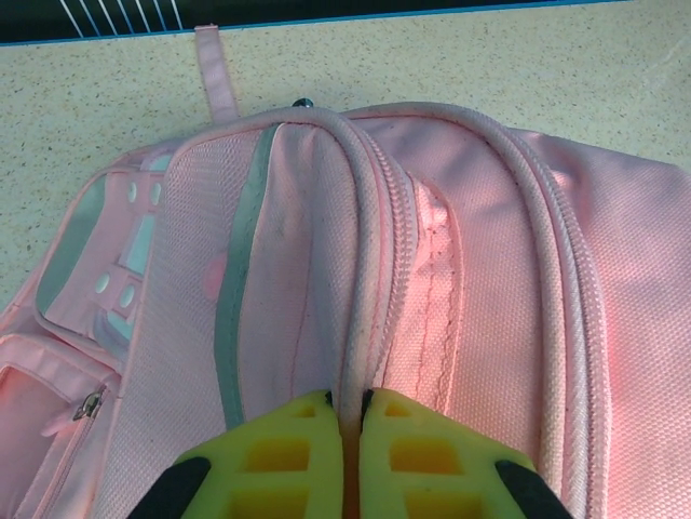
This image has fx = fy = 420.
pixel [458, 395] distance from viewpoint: 104 millimeters
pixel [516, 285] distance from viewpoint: 109 millimeters
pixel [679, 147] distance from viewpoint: 481 millimeters
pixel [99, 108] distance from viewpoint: 433 millimeters
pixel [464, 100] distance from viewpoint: 479 millimeters
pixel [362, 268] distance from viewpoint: 93 millimeters
